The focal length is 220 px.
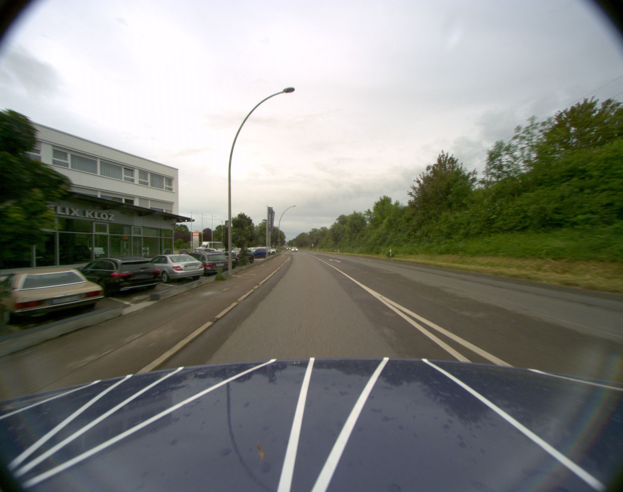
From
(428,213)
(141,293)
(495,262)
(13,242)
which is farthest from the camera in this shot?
(428,213)

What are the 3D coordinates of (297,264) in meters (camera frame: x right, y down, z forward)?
(-1.48, 1.57, 20.91)

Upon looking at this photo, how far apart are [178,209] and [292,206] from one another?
22.2 metres

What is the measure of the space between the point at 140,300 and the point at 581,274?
16519mm

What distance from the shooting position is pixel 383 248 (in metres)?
29.9

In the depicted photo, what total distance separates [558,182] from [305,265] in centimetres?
1673

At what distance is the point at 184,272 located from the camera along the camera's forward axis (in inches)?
430

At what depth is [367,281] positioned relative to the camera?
9934 millimetres

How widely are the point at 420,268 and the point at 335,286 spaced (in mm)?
8187

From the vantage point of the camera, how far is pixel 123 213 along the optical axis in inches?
746

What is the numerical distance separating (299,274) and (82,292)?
9.35 meters

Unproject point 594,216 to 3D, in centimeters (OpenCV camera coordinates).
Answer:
(1148, -130, 890)

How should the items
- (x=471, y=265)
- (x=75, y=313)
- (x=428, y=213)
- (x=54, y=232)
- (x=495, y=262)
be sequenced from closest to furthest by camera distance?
(x=54, y=232) → (x=75, y=313) → (x=495, y=262) → (x=471, y=265) → (x=428, y=213)

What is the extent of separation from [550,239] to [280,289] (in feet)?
41.7

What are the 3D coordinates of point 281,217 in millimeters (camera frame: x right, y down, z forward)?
(-6270, -6208, 44262)

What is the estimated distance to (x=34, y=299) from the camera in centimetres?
566

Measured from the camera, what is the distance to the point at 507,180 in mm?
12753

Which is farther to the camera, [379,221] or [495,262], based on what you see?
[379,221]

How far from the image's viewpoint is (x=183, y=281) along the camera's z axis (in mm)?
12252

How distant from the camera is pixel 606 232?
816cm

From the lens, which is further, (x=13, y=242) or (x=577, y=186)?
(x=577, y=186)

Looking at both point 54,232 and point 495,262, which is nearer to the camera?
point 54,232

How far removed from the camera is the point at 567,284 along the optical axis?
741 centimetres
